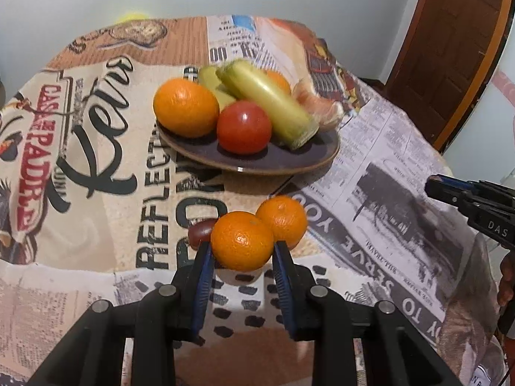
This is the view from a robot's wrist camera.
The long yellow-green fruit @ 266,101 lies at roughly 20.0 centimeters from the camera.
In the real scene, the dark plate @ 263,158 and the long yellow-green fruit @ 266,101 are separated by 5.4 centimeters, point to point.
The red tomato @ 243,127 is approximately 4.7 centimeters in width.
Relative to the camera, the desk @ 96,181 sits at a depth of 17.1 centimeters.
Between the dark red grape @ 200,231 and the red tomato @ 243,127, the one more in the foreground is the dark red grape.
